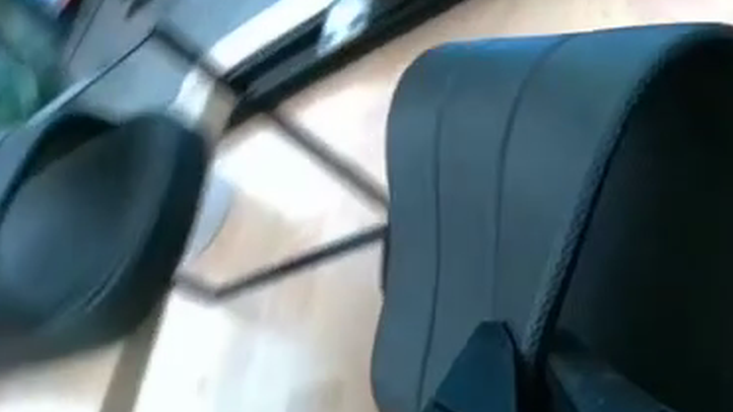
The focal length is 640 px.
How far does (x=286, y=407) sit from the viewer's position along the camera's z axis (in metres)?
0.394

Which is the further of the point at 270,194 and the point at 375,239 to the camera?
the point at 270,194

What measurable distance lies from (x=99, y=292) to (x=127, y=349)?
0.097 ft

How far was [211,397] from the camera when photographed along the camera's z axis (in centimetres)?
45.5

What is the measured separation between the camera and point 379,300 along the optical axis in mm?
382

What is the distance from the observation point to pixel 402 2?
50.5cm

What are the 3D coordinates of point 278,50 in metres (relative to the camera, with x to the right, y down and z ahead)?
(-0.077, -0.142, 0.611)

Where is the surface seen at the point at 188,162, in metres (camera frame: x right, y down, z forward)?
(-0.059, -0.014, 0.229)

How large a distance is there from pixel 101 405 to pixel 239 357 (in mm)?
229

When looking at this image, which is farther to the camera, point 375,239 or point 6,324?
point 375,239

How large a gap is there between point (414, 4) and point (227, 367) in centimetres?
30.1

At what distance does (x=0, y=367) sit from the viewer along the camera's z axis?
263 mm

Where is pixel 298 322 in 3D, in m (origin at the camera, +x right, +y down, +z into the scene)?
(-0.043, 0.077, 0.428)

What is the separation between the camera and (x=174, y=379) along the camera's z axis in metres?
0.501

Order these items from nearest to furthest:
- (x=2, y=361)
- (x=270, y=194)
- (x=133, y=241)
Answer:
(x=133, y=241) < (x=2, y=361) < (x=270, y=194)

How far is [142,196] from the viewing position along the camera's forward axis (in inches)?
8.98

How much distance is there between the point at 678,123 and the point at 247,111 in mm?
551

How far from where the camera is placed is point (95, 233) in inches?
9.24

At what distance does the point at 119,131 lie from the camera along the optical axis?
264mm

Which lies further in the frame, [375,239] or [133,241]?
[375,239]

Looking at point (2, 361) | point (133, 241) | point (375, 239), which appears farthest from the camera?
point (375, 239)

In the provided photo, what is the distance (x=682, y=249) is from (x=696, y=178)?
0.015 m
